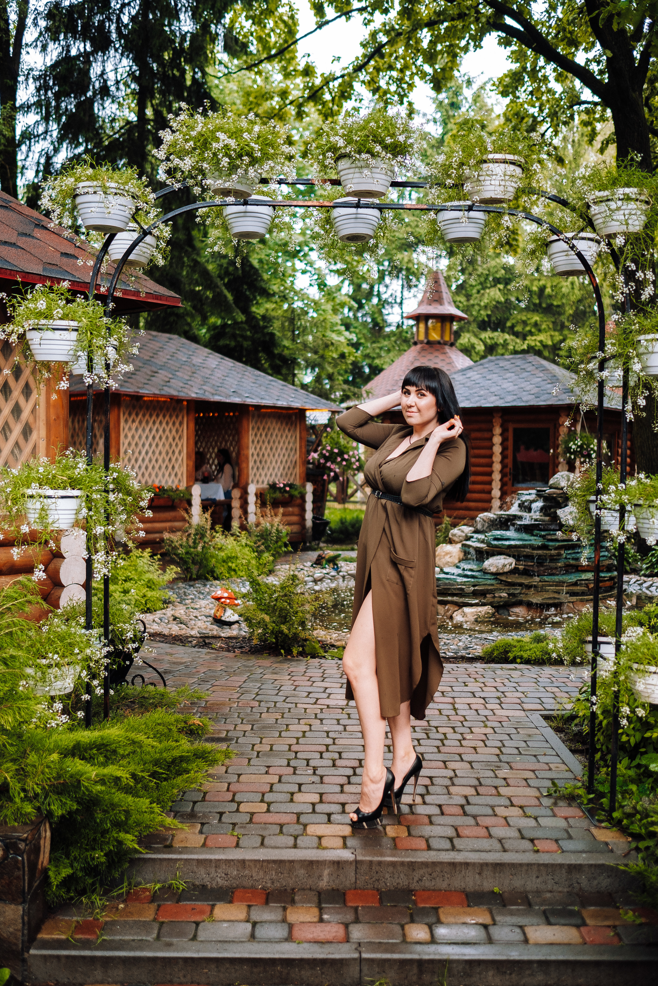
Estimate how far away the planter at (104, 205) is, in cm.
356.5
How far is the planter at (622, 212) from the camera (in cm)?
351.5
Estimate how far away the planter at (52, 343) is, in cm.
368.4
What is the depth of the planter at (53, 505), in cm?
365.4
